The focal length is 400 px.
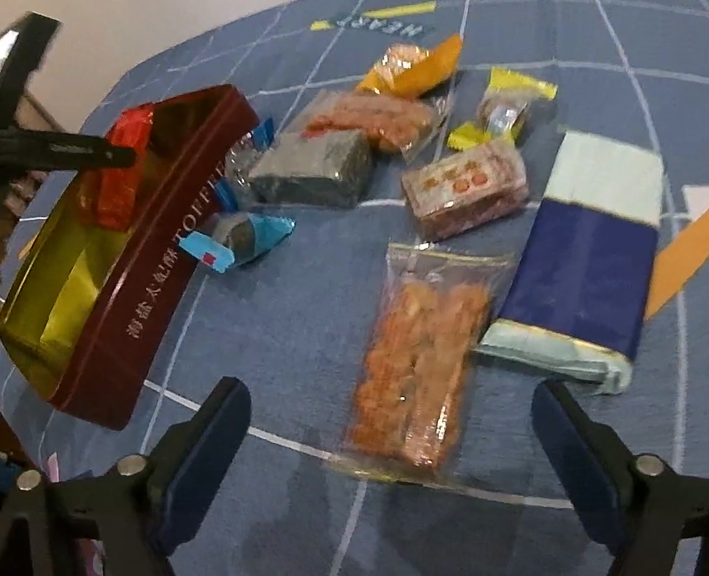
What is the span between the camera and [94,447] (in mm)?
203

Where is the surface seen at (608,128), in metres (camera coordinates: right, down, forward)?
(0.139, -0.088, 0.178)

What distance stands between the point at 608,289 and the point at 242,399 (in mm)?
128

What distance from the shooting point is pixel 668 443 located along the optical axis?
106mm

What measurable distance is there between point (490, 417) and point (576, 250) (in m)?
0.072

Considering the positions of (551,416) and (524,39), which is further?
(524,39)

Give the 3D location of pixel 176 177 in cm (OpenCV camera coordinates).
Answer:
(-10.5, -6.3, 21.3)

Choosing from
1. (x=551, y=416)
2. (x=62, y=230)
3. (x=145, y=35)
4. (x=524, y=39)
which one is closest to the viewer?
(x=551, y=416)

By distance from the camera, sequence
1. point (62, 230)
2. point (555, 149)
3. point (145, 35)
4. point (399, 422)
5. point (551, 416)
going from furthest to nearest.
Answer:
point (145, 35), point (62, 230), point (555, 149), point (399, 422), point (551, 416)

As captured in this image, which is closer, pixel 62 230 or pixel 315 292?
pixel 315 292

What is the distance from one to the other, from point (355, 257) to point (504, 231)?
0.072 metres

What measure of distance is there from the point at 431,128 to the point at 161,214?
159mm

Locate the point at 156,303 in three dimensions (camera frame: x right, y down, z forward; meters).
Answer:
(-0.115, 0.010, 0.214)

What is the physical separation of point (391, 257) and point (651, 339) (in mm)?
121

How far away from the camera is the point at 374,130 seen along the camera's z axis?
20.9 centimetres

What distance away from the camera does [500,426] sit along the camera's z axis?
0.136 meters

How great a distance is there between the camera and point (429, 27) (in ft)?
0.952

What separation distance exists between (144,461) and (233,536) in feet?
0.358

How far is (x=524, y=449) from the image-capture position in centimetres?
12.8

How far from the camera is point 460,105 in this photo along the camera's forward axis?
0.739ft

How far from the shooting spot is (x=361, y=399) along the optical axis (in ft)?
0.476

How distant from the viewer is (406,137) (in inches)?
7.97

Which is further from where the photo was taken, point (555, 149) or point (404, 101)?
point (404, 101)
